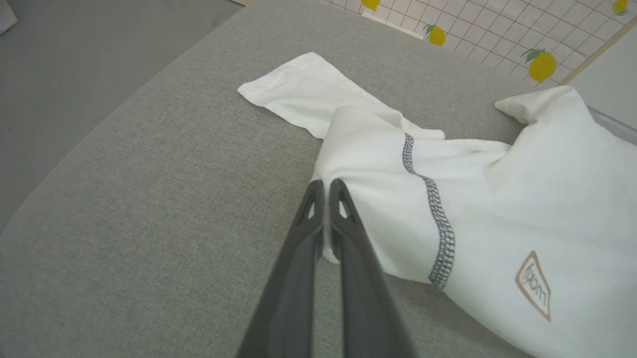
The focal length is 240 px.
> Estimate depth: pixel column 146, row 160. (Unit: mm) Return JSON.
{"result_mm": 209}
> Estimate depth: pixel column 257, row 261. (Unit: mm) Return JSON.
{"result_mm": 176}
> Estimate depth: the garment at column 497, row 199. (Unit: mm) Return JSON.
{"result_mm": 202}
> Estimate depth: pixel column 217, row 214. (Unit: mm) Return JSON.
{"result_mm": 190}
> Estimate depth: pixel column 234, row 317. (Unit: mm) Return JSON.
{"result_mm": 156}
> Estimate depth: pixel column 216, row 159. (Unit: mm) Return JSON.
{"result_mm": 216}
